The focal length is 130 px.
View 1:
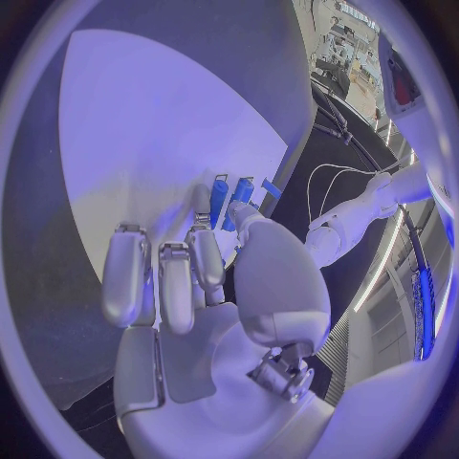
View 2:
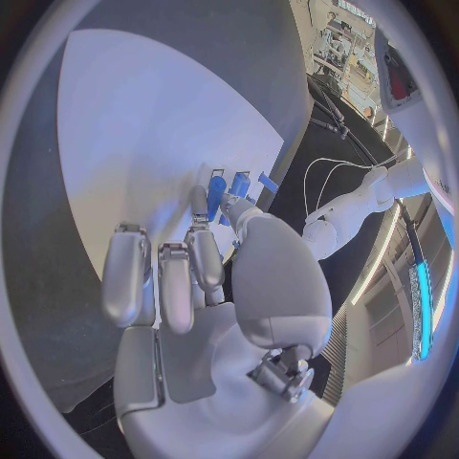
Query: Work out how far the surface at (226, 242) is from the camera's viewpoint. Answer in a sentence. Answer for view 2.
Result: The depth is 33.2 centimetres.
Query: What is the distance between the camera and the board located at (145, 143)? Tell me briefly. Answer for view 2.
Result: 6.7 centimetres, roughly.
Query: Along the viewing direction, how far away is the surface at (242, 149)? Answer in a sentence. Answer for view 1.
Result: The surface at (242, 149) sits about 14.6 centimetres away.
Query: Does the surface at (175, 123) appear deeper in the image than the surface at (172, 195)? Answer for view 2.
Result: no
